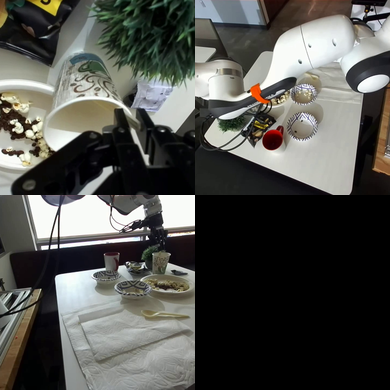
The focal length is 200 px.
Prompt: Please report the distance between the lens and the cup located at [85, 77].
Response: 18.3 centimetres

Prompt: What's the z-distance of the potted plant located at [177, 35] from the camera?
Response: 13.1 centimetres

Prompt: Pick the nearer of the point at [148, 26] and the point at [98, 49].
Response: the point at [148, 26]

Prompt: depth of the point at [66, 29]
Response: 23.8 centimetres

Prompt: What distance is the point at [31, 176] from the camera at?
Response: 8.7 centimetres

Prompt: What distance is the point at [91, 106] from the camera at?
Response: 22.4 centimetres

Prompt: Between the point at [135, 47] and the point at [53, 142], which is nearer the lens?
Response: the point at [135, 47]

